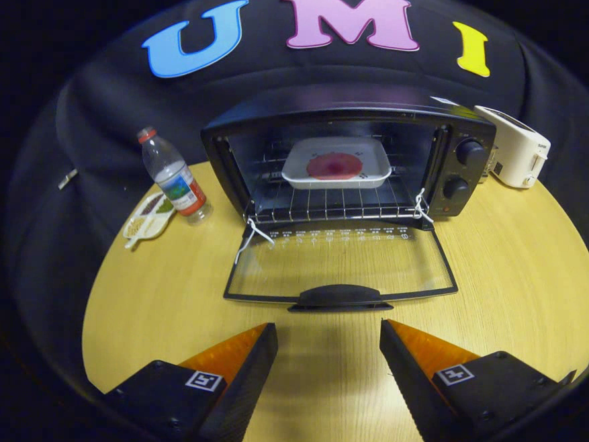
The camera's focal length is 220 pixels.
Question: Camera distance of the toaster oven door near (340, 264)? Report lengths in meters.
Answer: The toaster oven door near (340, 264) sits about 0.273m away.

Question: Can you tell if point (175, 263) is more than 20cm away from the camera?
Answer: yes

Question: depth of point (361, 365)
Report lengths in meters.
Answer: Around 0.174m.

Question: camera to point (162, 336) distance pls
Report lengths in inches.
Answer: Somewhere near 9.3in.

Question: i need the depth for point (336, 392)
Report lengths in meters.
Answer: I'd say 0.156m.

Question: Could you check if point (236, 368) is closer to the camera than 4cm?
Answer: no

